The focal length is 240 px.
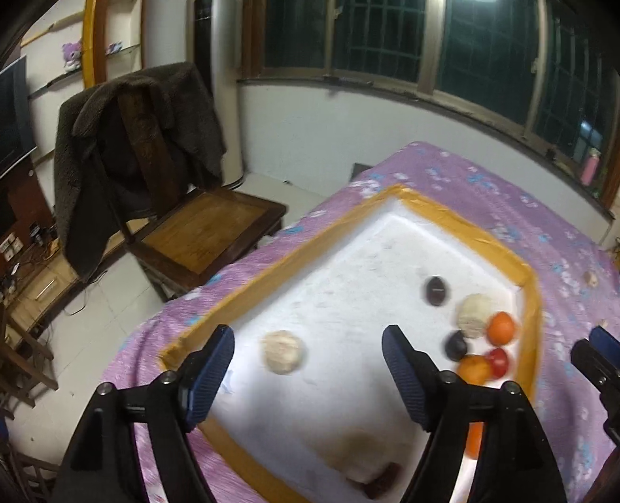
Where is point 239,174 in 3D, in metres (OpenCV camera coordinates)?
(-0.550, -0.607, 1.795)

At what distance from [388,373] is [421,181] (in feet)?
1.161

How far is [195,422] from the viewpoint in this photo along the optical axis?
0.198ft

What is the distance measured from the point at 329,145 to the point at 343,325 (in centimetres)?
144.2

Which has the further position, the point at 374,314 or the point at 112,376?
the point at 374,314

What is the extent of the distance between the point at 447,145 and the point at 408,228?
3.557 ft

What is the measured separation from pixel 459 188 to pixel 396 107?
92.8 cm

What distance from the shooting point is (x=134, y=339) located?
0.450ft

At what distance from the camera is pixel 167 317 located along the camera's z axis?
0.162m

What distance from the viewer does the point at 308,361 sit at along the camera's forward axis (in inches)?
6.15

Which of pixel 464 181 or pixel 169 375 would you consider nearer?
pixel 169 375

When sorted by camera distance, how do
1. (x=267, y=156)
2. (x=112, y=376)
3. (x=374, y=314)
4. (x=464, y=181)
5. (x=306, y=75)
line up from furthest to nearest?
(x=267, y=156) → (x=306, y=75) → (x=464, y=181) → (x=374, y=314) → (x=112, y=376)

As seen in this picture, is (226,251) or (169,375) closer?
(169,375)

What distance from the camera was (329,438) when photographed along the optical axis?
4.64 inches

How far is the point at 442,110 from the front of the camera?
93.6 cm

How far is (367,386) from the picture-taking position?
14.5 centimetres

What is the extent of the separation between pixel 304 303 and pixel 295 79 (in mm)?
1550

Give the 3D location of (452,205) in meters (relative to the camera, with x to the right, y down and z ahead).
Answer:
(0.233, -0.077, 0.348)

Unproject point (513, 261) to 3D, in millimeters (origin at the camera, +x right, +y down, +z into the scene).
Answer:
(237, 8, 211)

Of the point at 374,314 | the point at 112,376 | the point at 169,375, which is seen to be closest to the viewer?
the point at 169,375

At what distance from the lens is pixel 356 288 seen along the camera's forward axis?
0.206m

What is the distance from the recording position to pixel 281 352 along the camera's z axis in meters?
0.145

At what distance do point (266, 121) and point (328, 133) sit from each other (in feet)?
1.675
